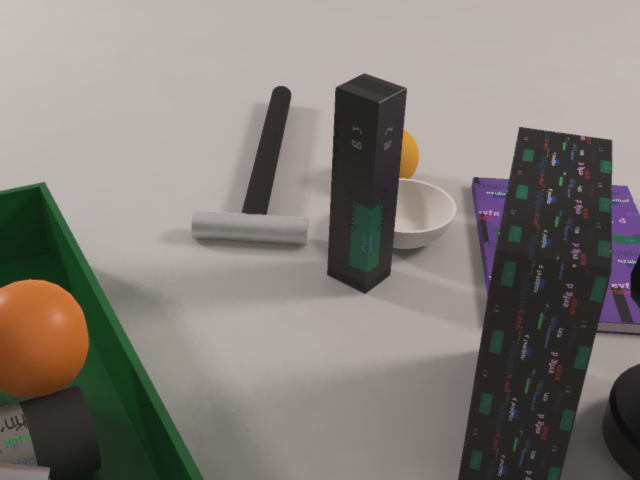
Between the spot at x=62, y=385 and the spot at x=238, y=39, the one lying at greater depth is the spot at x=238, y=39.
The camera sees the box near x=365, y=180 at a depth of 0.786 m.
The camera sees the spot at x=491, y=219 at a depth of 0.935 m.
